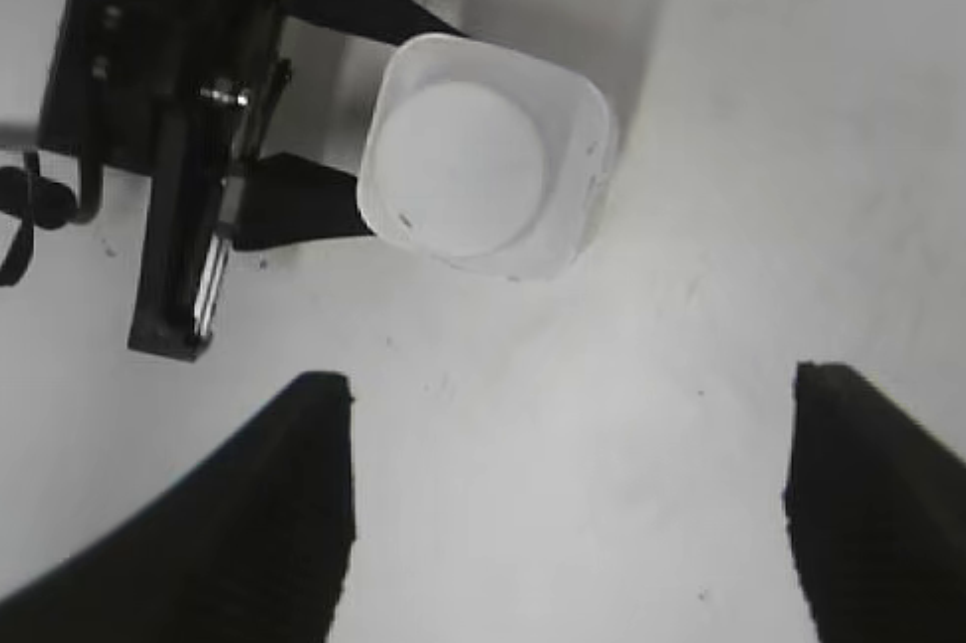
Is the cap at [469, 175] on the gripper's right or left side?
left
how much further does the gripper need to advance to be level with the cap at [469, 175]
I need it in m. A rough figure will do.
0.10
